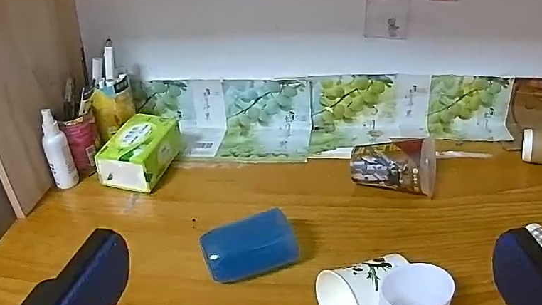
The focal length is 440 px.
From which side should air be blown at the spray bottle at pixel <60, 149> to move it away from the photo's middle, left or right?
right
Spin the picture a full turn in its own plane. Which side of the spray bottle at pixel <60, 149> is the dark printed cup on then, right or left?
right
